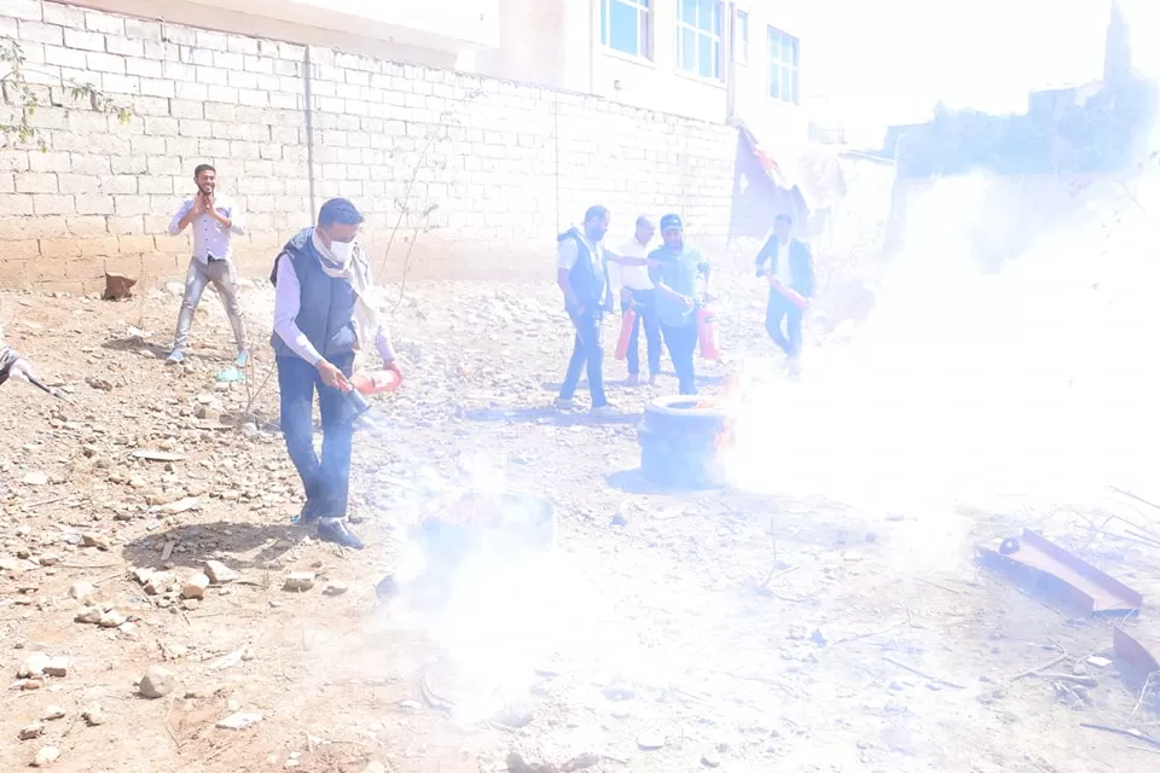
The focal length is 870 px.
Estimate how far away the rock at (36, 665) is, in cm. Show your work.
Edge pixels: (19, 663), (50, 663)
Physical size ≈ 11.8 cm
Apparent size = 50 − 19 = 31 px
Distance = focal length × physical size / apparent size = 870 × 11.8 / 31 = 331.2 cm
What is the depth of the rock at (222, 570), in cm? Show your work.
Edge pixels: (203, 572), (236, 572)
Physical size ≈ 15.7 cm
Apparent size = 236 − 203 = 33 px
Distance = focal length × physical size / apparent size = 870 × 15.7 / 33 = 413.9 cm
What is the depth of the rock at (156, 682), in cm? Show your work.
Edge pixels: (138, 683), (174, 683)
Physical size ≈ 13.3 cm
Apparent size = 174 − 138 = 36 px
Distance = focal length × physical size / apparent size = 870 × 13.3 / 36 = 321.4 cm
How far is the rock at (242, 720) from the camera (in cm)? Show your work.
Edge pixels: (218, 720), (261, 720)
Physical size ≈ 14.6 cm
Apparent size = 261 − 218 = 43 px
Distance = focal length × physical size / apparent size = 870 × 14.6 / 43 = 295.4 cm
